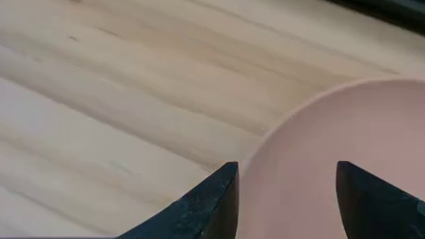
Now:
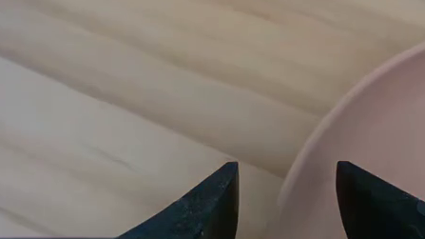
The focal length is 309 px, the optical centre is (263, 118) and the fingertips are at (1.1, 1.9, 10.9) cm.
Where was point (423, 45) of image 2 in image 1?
[342, 85]
